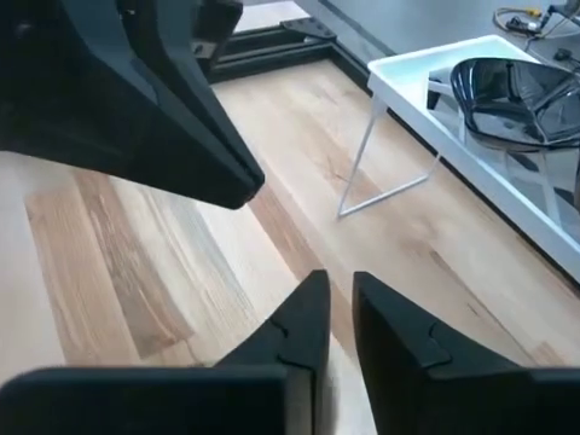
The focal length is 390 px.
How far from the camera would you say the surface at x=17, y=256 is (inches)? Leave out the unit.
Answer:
12.1
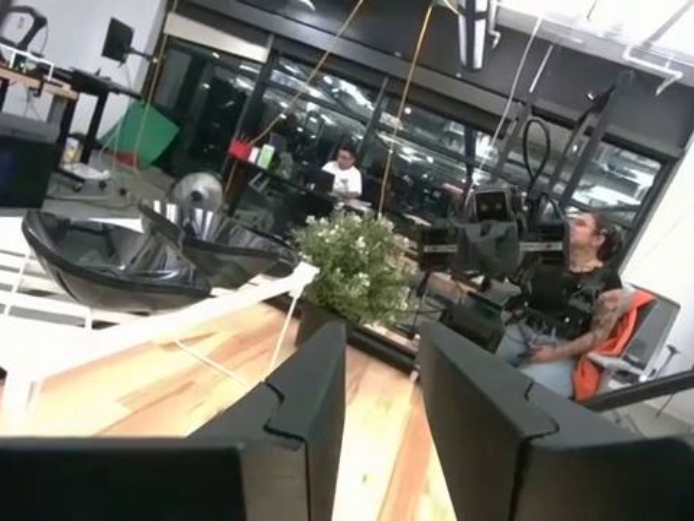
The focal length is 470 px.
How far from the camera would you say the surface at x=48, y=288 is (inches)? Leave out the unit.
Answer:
10.3
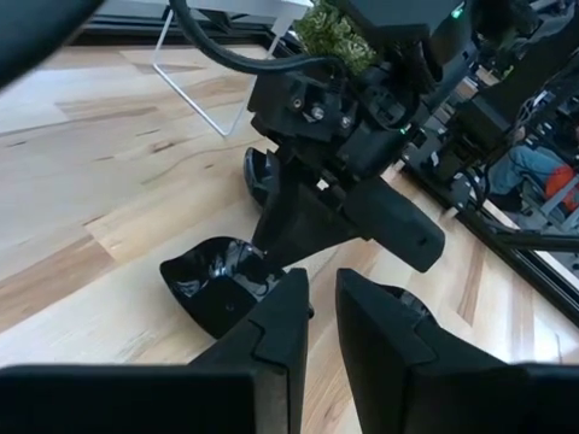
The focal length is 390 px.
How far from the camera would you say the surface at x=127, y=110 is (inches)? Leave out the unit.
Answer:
14.6
